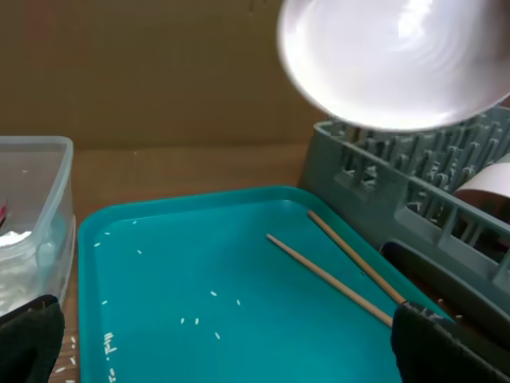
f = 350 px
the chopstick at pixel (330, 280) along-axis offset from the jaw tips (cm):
20
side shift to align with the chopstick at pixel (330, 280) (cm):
right: 10
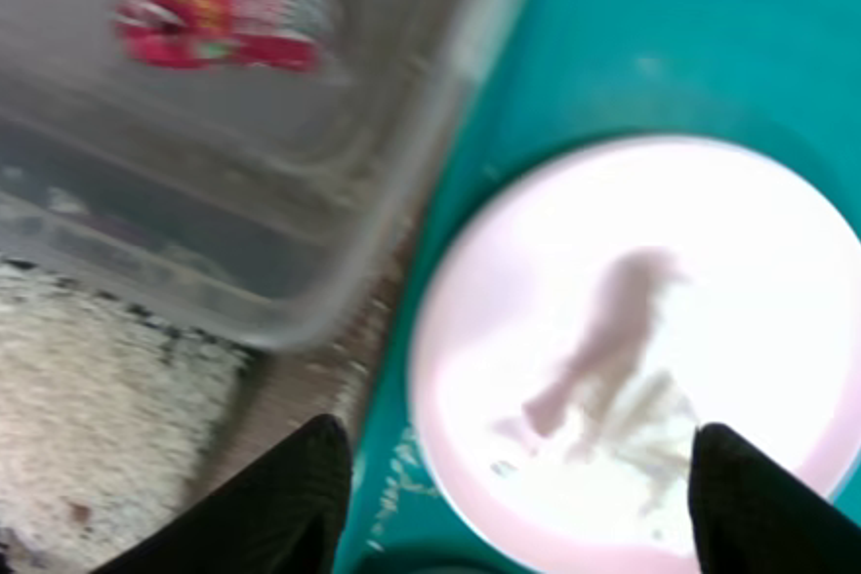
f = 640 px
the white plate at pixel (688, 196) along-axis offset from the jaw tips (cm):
15
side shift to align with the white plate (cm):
right: 6
